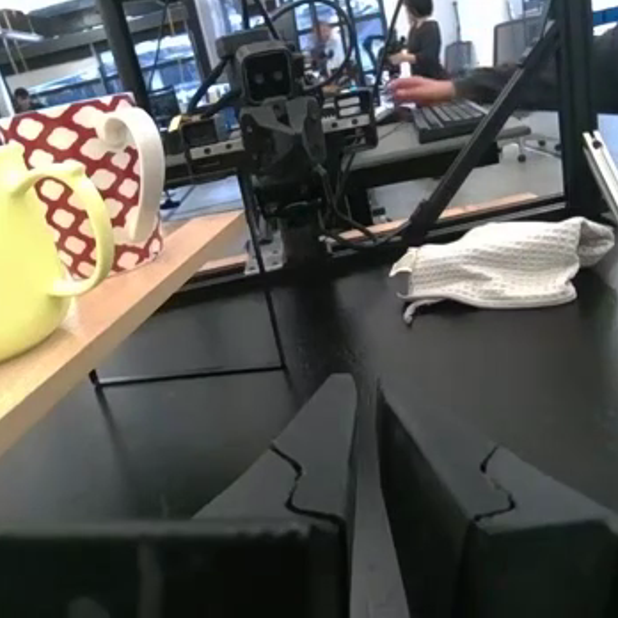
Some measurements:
need the TCP aimed at the patterned mug, camera frame up or down? Answer: Up.
gripper to the patterned mug: go left or go right? Answer: Left.
how far ahead of the gripper tips is the patterned mug along its axis Answer: 25.6 centimetres.
